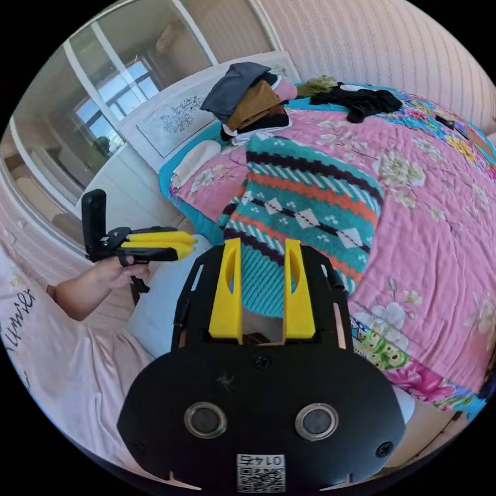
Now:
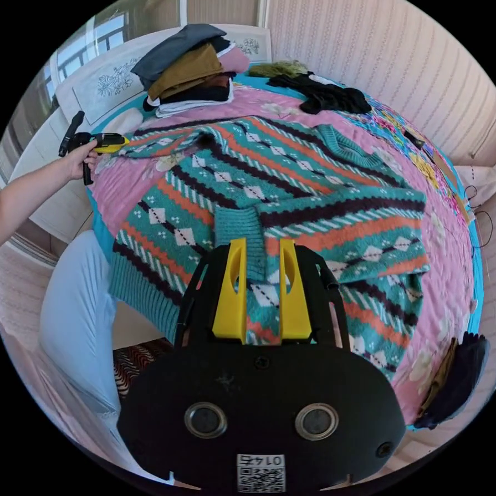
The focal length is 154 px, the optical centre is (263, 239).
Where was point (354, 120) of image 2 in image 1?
[392, 119]
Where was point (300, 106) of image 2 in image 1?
[347, 118]
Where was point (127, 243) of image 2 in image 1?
[250, 231]
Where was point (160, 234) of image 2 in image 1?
[280, 221]
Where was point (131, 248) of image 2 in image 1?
[254, 234]
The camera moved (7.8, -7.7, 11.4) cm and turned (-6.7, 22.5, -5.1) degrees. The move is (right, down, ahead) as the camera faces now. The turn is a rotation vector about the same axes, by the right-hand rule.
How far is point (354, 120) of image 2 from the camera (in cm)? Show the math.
In image 1: (392, 119)
Lens distortion: too large to triangulate
Depth by eye ≈ 50.3 cm
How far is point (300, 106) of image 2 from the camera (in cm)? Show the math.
In image 1: (347, 118)
Lens distortion: too large to triangulate
Depth by eye ≈ 46.0 cm
